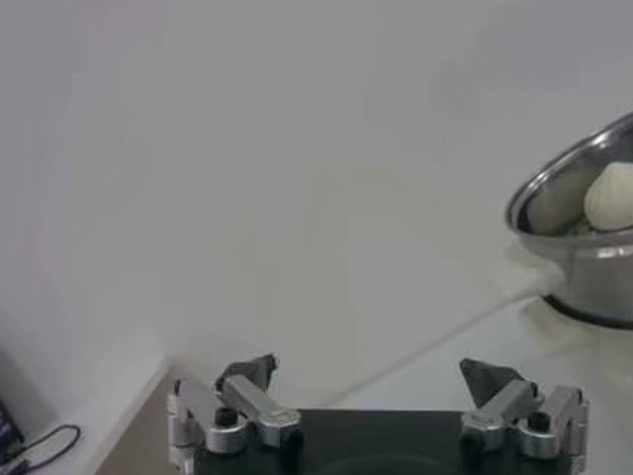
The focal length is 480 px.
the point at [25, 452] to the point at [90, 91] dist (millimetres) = 514
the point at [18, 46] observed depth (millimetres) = 696
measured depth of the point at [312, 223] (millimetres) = 711
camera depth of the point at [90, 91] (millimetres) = 700
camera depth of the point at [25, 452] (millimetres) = 680
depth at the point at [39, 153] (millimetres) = 722
